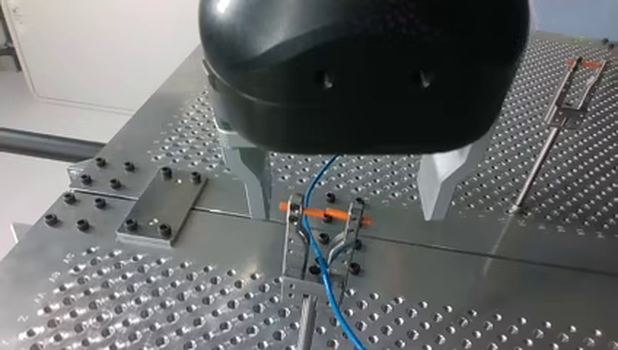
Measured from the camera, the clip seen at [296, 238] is 20.5 centimetres away.
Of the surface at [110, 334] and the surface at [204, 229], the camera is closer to the surface at [110, 334].
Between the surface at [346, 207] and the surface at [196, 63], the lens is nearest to the surface at [346, 207].
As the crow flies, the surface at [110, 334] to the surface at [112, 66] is 159.8 centimetres.
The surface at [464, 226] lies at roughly 44.4 centimetres from the camera.
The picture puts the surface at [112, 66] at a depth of 168.0 centimetres.
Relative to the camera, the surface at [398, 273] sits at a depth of 38.7 centimetres.
